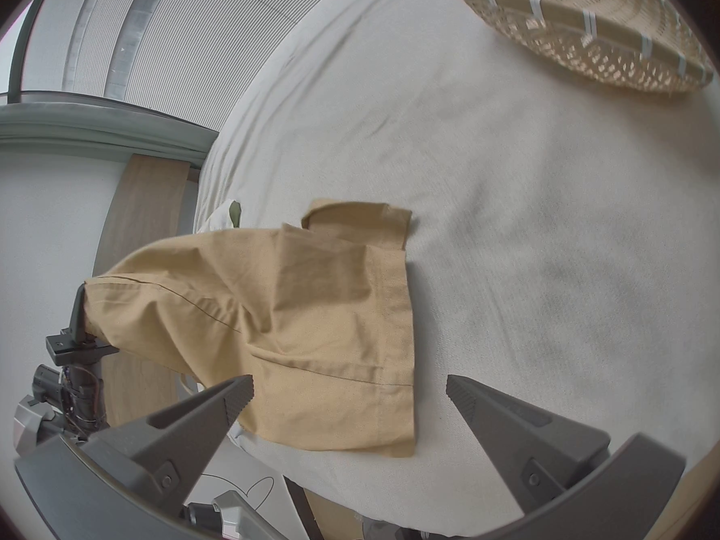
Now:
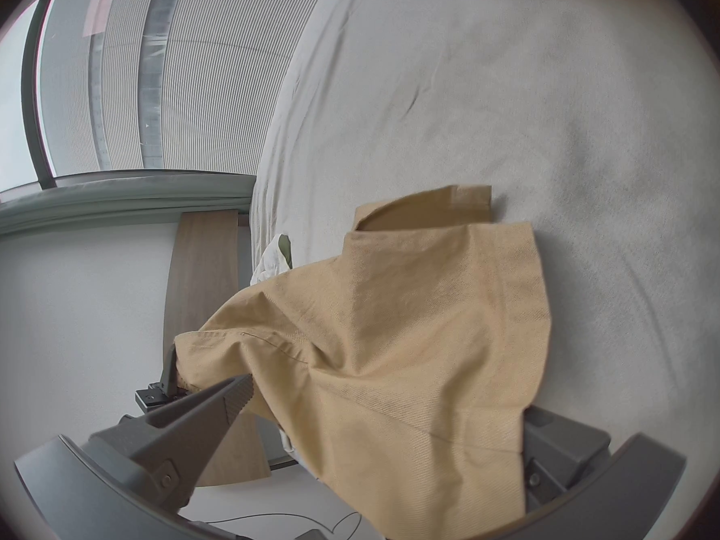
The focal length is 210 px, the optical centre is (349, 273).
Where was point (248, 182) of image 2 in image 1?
[208, 137]
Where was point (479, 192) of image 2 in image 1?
[401, 213]
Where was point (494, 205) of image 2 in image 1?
[411, 223]
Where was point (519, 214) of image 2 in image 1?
[423, 234]
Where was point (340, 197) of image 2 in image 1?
[299, 183]
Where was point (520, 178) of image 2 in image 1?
[432, 211]
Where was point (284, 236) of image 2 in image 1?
[236, 203]
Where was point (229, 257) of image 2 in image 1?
[171, 211]
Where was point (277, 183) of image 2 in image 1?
[241, 149]
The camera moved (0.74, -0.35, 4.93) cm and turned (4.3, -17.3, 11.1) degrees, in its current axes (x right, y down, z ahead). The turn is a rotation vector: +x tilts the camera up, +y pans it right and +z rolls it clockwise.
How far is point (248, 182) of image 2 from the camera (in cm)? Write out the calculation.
Same point in image 1: (208, 137)
Lens distortion: too large to triangulate
Depth by eye ≈ 117.3 cm
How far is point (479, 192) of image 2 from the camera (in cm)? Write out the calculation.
Same point in image 1: (401, 213)
Lens distortion: too large to triangulate
Depth by eye ≈ 10.7 cm
